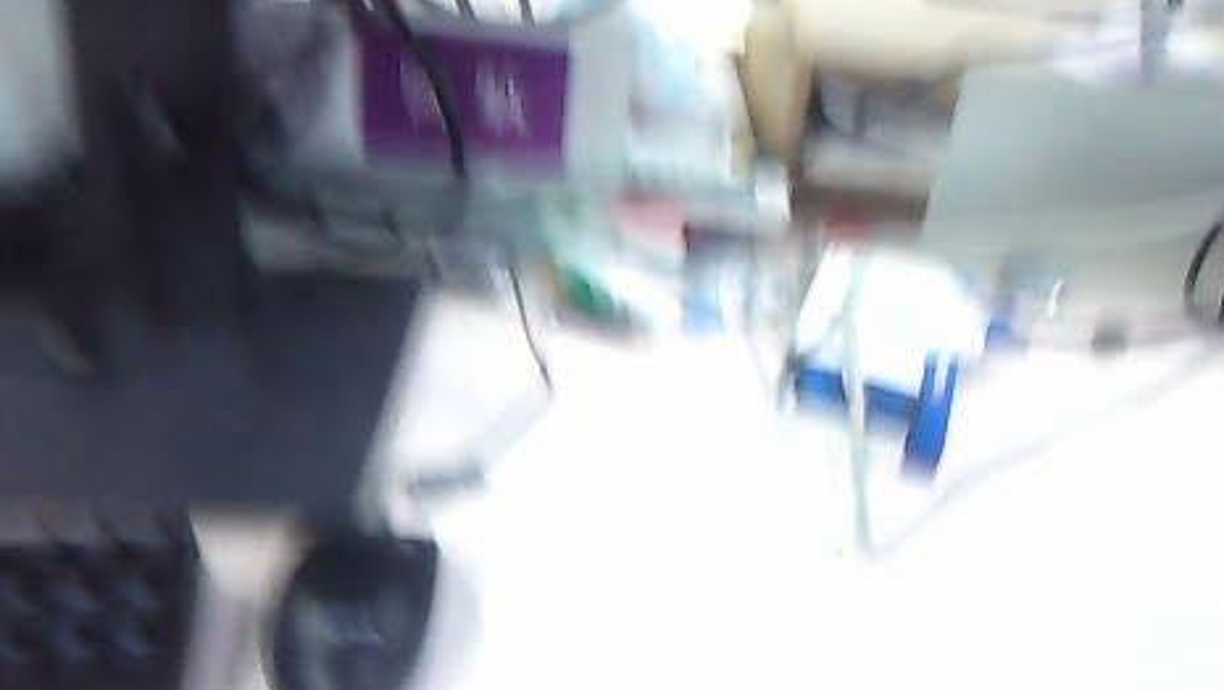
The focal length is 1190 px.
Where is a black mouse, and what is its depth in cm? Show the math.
Location: (346, 633)
Edge pixels: (271, 620), (422, 645)
Span in pixels = √((422 - 271)² + (645 - 620)²) = 153 px
Actual span ≈ 5.5 cm
Depth = focal length · actual span / span in pixels = 1190 · 5.5 / 153 = 42.8 cm
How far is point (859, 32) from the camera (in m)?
0.798
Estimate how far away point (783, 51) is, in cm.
80.7
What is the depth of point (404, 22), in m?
0.619
